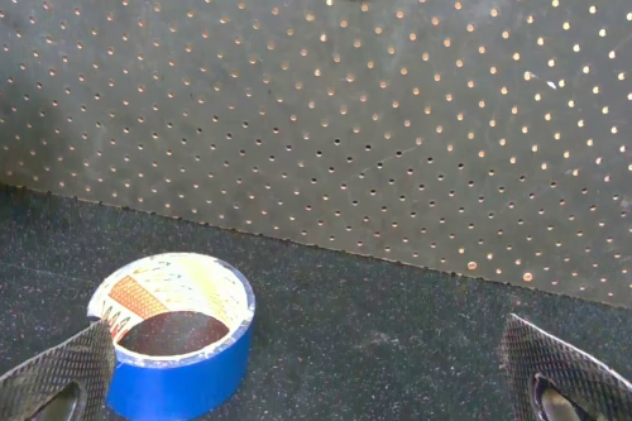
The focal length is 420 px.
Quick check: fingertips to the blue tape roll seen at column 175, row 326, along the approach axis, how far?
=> 133 mm.
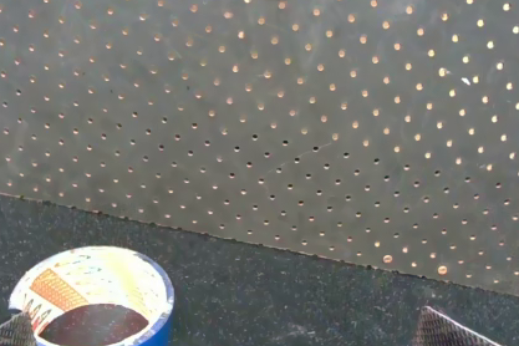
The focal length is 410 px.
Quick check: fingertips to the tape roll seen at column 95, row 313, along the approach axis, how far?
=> 138 mm.
